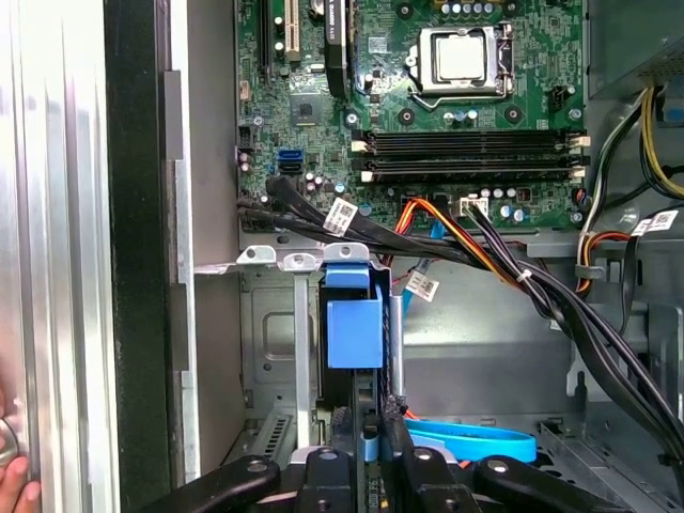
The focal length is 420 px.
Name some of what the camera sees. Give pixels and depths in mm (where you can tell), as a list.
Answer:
- light-blue flat data cable (470,440)
- disk (353,326): 162 mm

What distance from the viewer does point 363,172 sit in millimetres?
277

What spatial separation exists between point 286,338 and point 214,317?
7.8 cm

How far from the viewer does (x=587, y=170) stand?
0.30m

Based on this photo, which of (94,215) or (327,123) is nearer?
(327,123)

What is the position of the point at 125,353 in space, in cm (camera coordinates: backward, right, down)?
(-14.6, -7.5, 3.2)

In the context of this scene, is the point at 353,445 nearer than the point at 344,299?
Yes

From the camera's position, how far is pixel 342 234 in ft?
0.78

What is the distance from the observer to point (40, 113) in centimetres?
32.0

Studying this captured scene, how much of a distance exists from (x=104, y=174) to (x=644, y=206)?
0.40 meters

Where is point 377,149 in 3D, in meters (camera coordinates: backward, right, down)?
(-0.289, 0.024, -0.077)

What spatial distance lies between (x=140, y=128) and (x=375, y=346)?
11.5 centimetres

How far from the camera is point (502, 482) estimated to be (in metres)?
0.10

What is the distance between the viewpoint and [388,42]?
0.30 m

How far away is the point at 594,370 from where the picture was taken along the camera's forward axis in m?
0.20

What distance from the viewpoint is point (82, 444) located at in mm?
327

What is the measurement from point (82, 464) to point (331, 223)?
11.15 inches

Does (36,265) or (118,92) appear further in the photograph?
(36,265)
